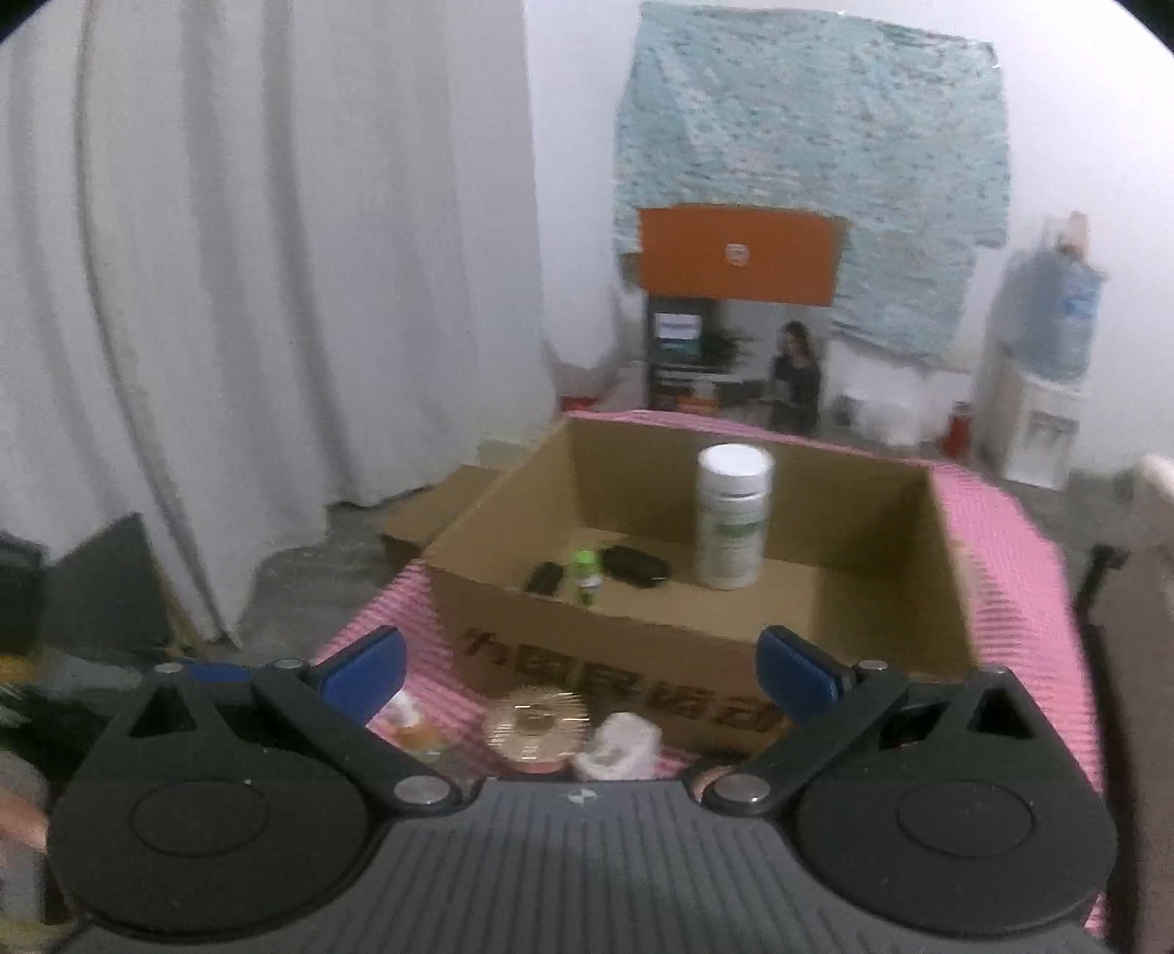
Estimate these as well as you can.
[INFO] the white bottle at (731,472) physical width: 0.054 m
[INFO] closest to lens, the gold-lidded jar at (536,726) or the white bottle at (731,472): The gold-lidded jar
